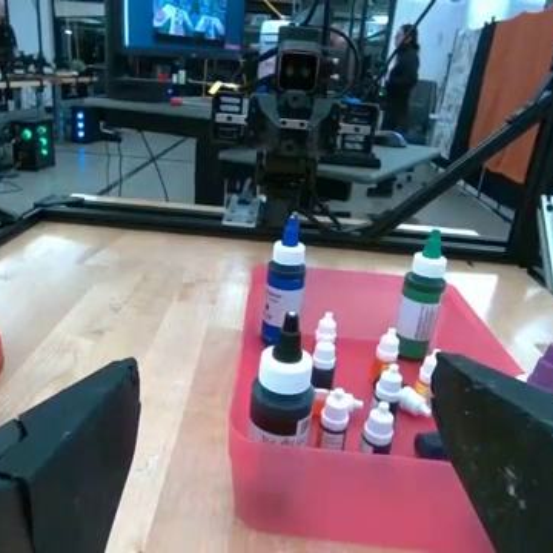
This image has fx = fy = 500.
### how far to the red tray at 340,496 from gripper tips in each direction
It needs 1.7 inches right, 5.4 inches down and 4.2 inches forward.

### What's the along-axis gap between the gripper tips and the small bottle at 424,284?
Estimated 11.9 inches.

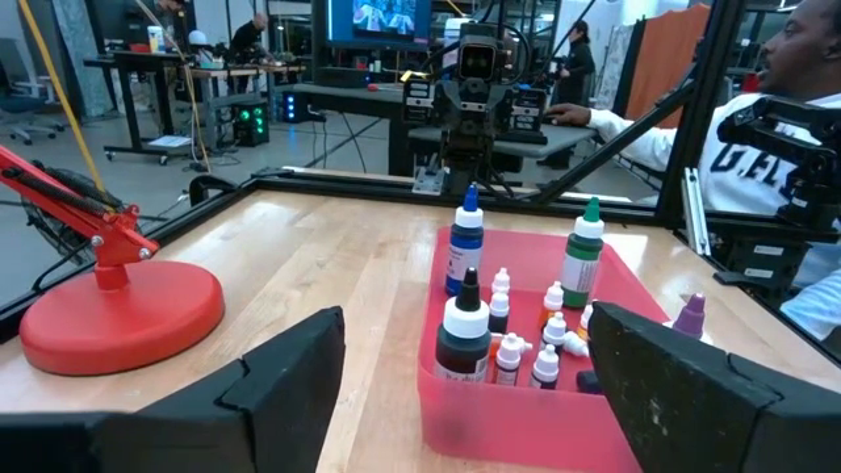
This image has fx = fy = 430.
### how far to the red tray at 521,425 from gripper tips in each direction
It needs 1.9 inches right, 5.4 inches down and 4.2 inches forward.

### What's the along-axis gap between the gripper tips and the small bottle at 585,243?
Estimated 11.9 inches.

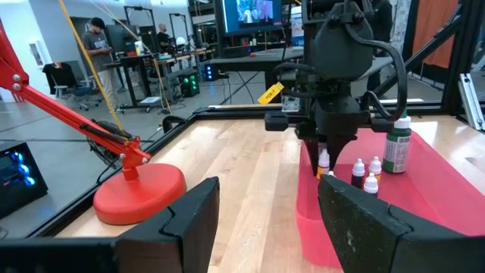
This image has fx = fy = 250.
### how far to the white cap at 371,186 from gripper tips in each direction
It needs 6.5 inches right, 4.8 inches down and 7.8 inches forward.

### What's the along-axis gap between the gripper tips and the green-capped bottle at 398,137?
Estimated 10.8 inches.

